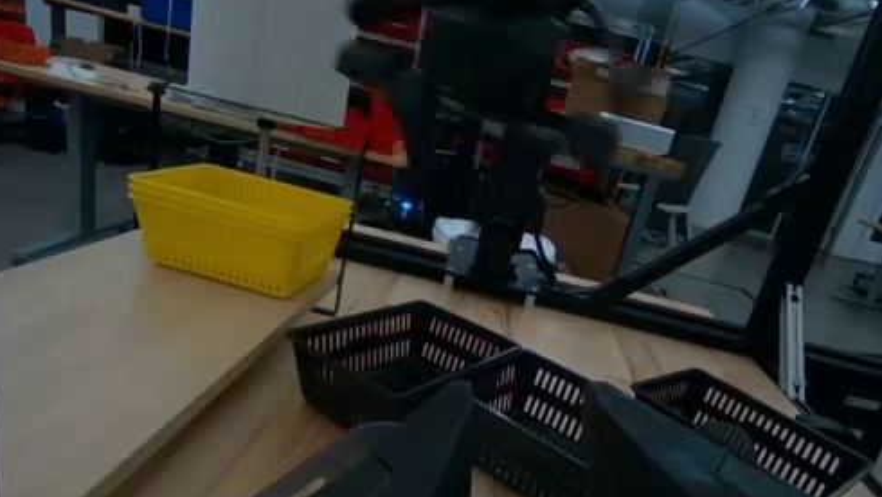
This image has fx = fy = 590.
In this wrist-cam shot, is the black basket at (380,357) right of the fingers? nope
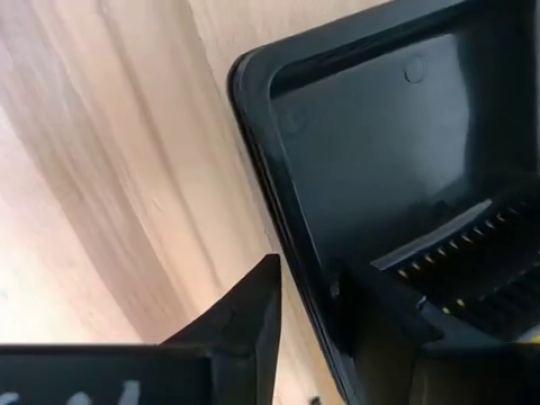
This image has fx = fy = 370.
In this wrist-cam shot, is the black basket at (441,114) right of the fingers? yep
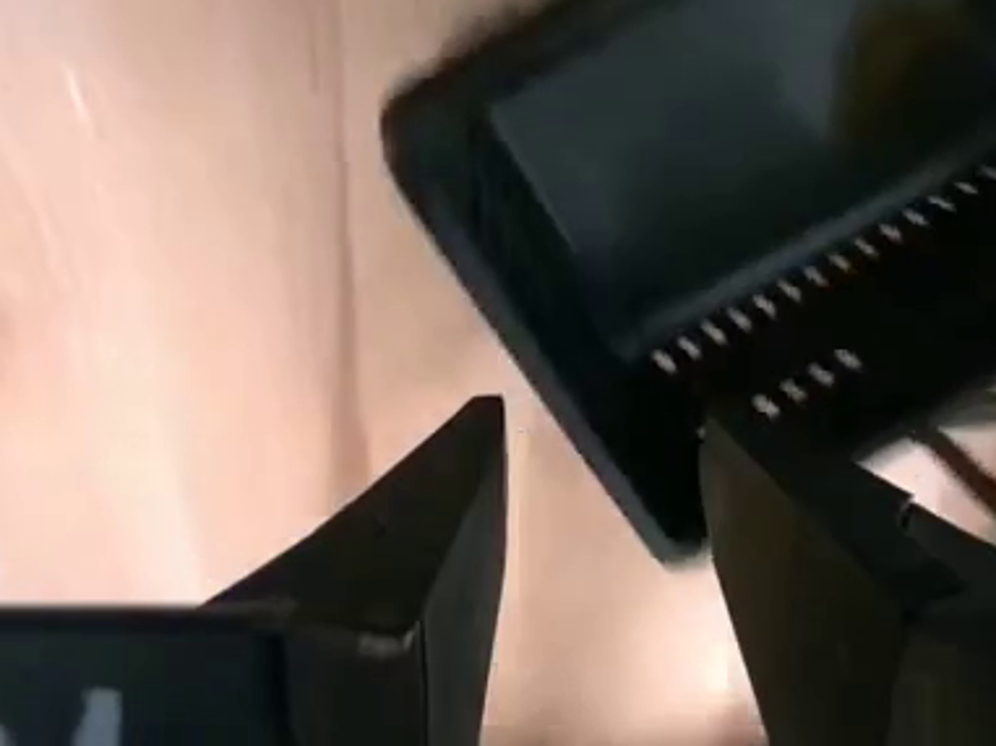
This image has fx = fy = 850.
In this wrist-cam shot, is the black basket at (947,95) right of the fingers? yep
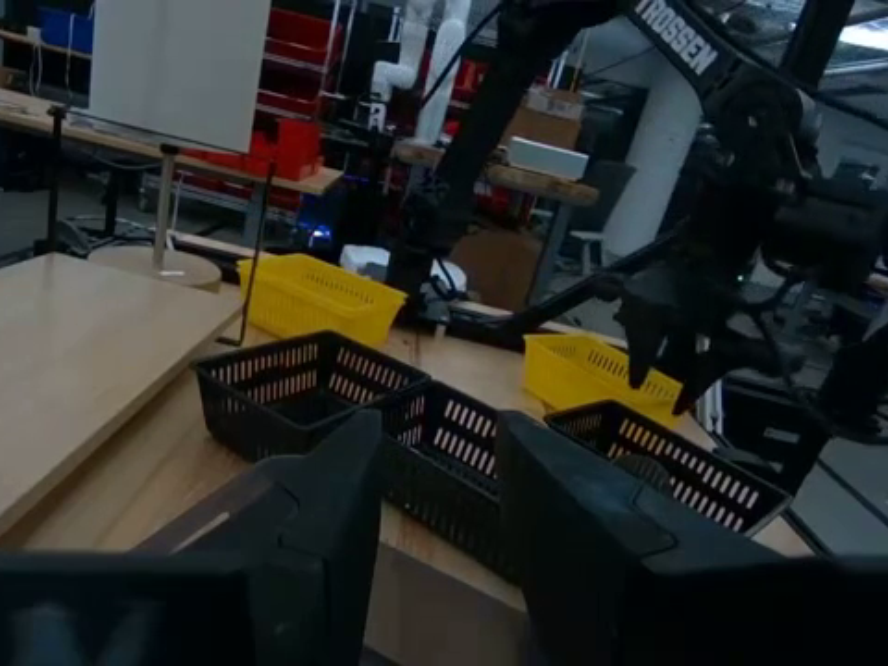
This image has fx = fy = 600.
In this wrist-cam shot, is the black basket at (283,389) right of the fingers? nope
